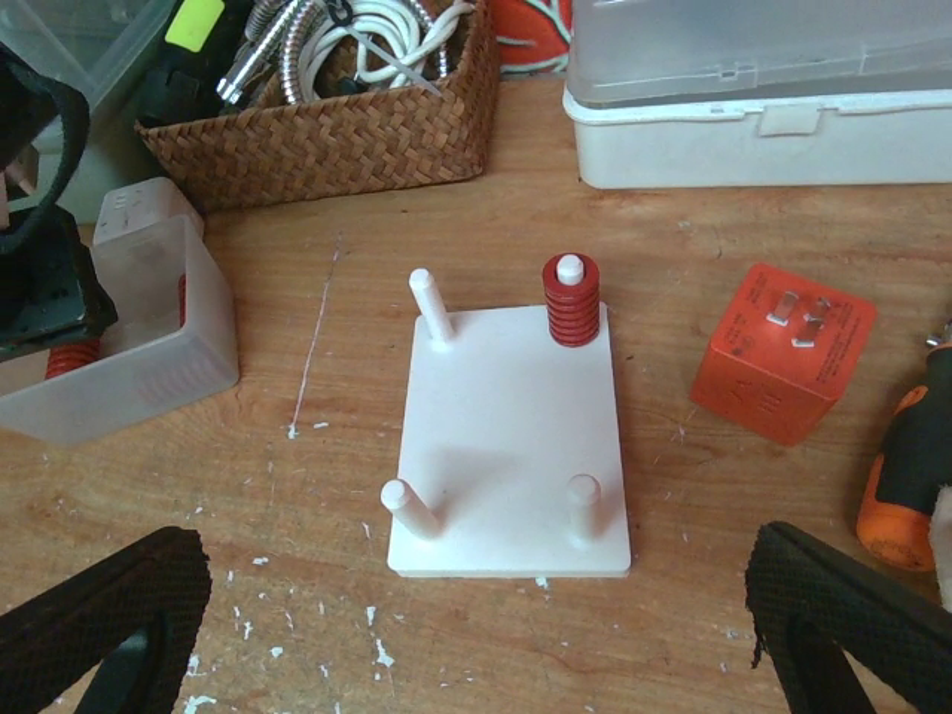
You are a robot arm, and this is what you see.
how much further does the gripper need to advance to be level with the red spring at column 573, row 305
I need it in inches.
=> 8.4 inches
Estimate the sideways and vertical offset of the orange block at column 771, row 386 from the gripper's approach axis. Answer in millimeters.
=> 135 millimeters to the right, 61 millimeters down
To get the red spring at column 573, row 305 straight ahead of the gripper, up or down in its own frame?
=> down
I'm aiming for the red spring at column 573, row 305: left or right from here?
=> right
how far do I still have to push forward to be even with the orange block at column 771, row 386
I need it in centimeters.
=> 16.4 centimeters
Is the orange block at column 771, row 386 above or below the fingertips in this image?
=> above
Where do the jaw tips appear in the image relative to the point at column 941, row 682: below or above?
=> above
